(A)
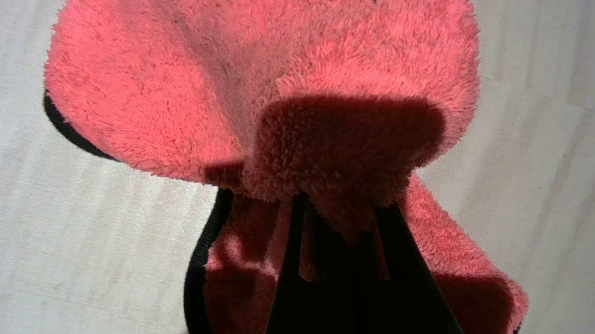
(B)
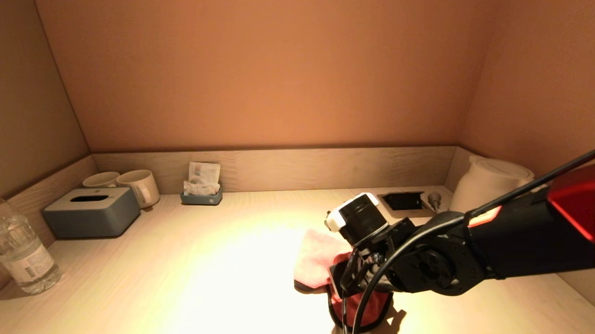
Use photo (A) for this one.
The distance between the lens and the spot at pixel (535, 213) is 6.4 inches.
